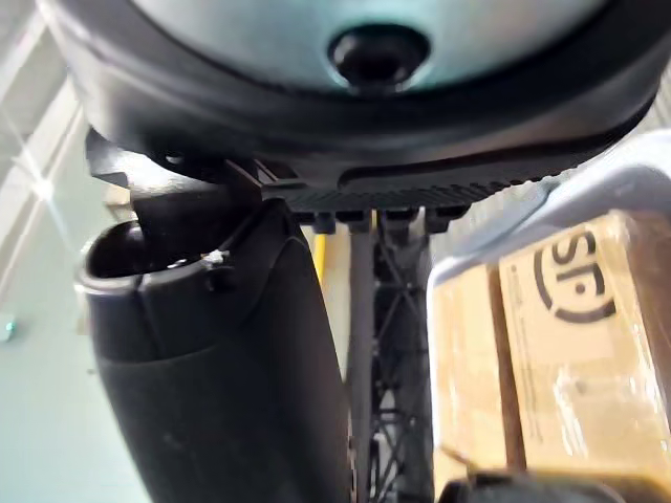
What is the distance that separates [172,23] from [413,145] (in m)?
0.04

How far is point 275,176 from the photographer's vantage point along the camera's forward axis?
0.229ft

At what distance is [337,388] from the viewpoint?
3.29 inches

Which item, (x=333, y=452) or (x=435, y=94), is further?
(x=333, y=452)

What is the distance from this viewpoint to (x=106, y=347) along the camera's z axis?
0.05 m

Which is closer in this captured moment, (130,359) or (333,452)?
(130,359)

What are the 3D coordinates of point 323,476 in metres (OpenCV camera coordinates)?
(-0.004, 0.052, 0.074)

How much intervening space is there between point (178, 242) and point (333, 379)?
0.166ft

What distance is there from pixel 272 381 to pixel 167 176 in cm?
4.5

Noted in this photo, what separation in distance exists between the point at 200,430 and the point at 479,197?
8.2cm

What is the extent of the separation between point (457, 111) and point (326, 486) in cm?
8.7

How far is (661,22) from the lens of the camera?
0.05m

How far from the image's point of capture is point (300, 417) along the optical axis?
0.07 meters

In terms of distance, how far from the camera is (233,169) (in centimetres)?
6.3

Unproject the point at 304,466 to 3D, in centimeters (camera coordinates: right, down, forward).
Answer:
(-0.8, 4.6, 6.9)

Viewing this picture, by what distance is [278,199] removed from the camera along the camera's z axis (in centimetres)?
6.8

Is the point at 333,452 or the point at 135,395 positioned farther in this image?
the point at 333,452

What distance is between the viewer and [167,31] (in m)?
0.05

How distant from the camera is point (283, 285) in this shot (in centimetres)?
6.4

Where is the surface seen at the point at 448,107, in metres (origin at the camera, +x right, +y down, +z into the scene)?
(0.019, -0.026, 0.055)

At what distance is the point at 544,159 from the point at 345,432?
0.275 ft
